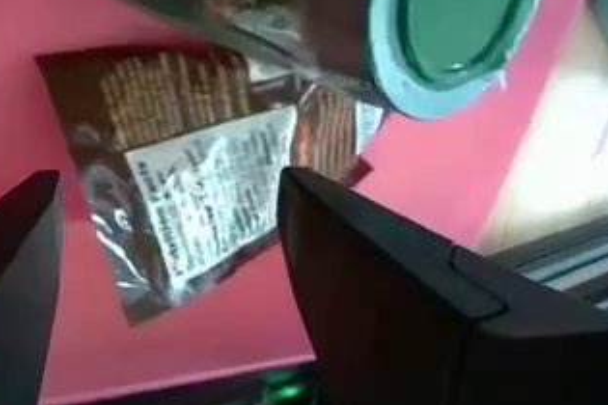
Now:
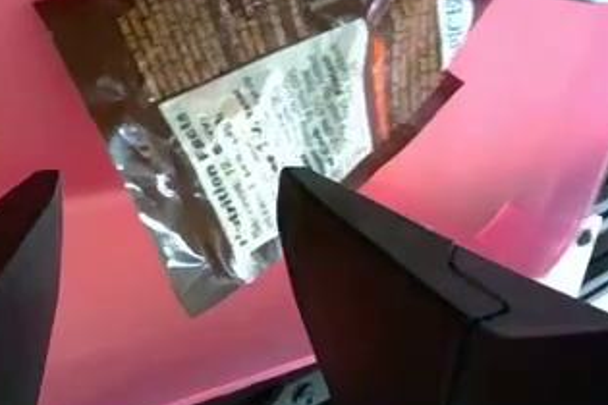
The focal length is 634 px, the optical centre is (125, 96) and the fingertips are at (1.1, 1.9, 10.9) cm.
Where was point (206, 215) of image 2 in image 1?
[152, 247]
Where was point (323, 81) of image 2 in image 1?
[257, 152]
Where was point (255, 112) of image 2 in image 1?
[201, 169]
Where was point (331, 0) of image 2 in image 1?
[271, 88]
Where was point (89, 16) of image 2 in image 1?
[79, 74]
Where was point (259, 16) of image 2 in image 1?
[213, 92]
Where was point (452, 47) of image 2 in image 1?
[364, 138]
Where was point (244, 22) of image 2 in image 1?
[200, 95]
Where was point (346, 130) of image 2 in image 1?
[271, 193]
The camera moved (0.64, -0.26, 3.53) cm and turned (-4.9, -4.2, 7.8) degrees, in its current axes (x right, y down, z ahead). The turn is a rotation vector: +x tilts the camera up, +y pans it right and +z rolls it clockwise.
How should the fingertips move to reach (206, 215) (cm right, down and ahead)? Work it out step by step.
Match in image 1: (152, 247)
Lens distortion: small
Corrected for the turn = (152, 247) rotated by (4.9, 4.2, -7.8) degrees = (214, 184)
Shift in y = 184 - 215 = -31 px
Pixels from centre = 184 - 96 = 88 px
Depth = (focal length * move down - pixels from centre * move ahead) / shift = (634 * (-0.26) - 88 * 3.53) / (-31) = (-164.84 - 310.64) / (-31) = -475.48 / (-31) = 15.3 cm
Right of the camera = (x - centre x) * depth / focal length = (206 - 125) * 15.3 / 634 = 2.0 cm
Down from the camera = (y - centre y) * depth / focal length = (215 - 96) * 15.3 / 634 = 2.9 cm
From the fingertips = (right, down, depth) - fingertips = (2.0, 2.9, 15.3) - (1.1, 1.9, 10.9) = (0.9, 1.0, 4.4) cm
Would closing now pinch that exact spot? no
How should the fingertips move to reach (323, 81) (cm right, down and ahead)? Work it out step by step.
Match in image 1: (257, 152)
Lens distortion: small
Corrected for the turn = (257, 152) rotated by (4.9, 4.2, -7.8) degrees = (309, 76)
Shift in x = 309 - 323 = -14 px
Pixels from centre = 309 - 125 = 184 px
Depth = (focal length * move right - pixels from centre * move ahead) / shift = (634 * 0.64 - 184 * 3.53) / (-14) = (405.76 - 649.52) / (-14) = -243.76 / (-14) = 17.4 cm
Right of the camera = (x - centre x) * depth / focal length = (323 - 125) * 17.4 / 634 = 5.4 cm
Down from the camera = (y - centre y) * depth / focal length = (81 - 96) * 17.4 / 634 = -0.4 cm
From the fingertips = (right, down, depth) - fingertips = (5.4, -0.4, 17.4) - (1.1, 1.9, 10.9) = (4.3, -2.3, 6.5) cm
Would closing now pinch that exact spot? no
